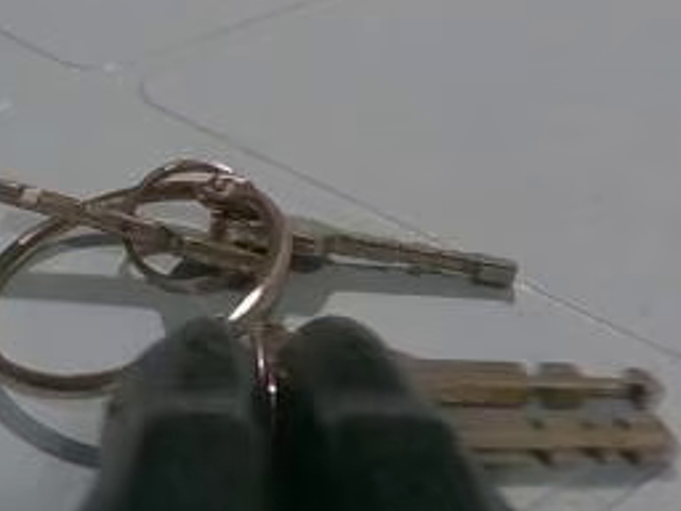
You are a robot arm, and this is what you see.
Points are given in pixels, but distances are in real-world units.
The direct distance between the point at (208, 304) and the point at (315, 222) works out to 19 mm.
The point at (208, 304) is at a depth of 138 mm.
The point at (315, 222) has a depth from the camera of 145 mm.
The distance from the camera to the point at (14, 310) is 131 mm.
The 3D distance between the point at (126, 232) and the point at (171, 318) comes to 13 mm.
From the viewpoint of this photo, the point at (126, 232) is 139 mm away.
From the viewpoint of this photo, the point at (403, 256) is 144 mm away.
